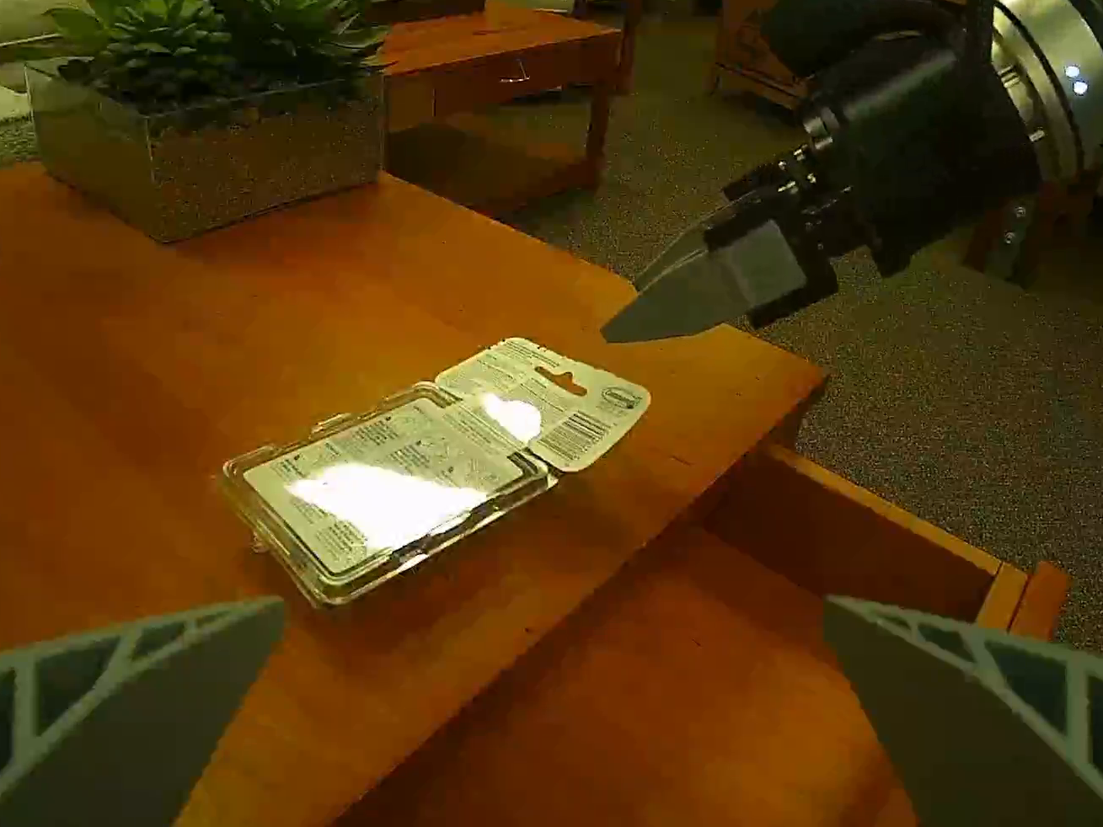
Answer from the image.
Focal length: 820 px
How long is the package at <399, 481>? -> 17 cm
